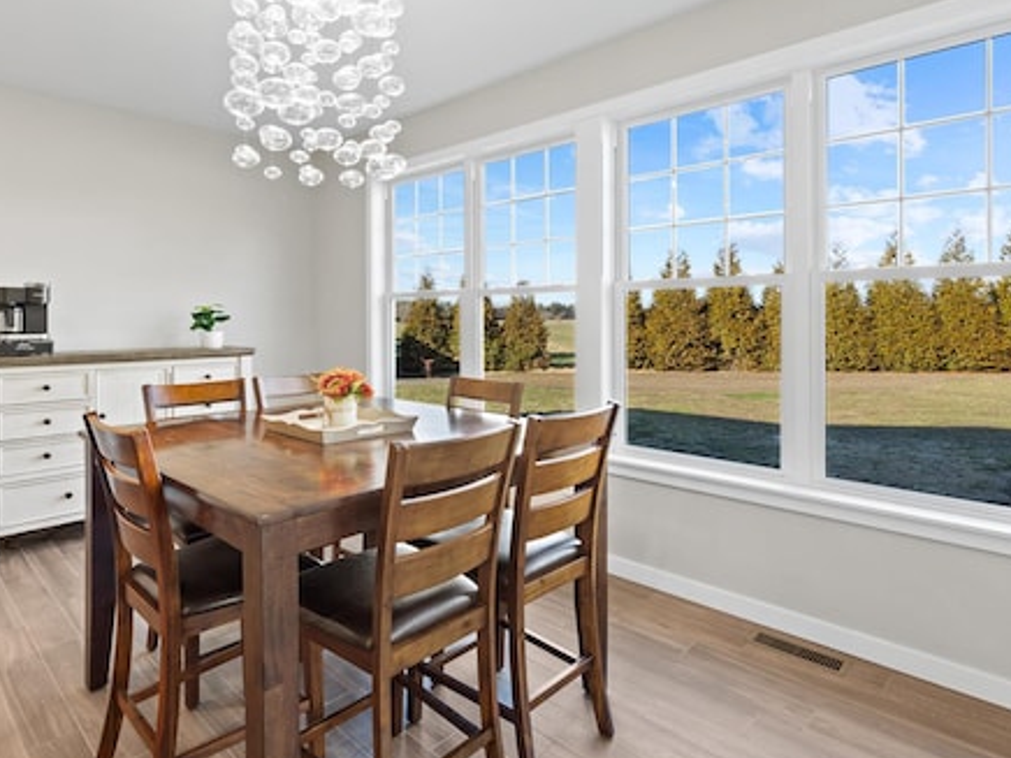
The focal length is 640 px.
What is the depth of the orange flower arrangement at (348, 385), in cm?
227.0
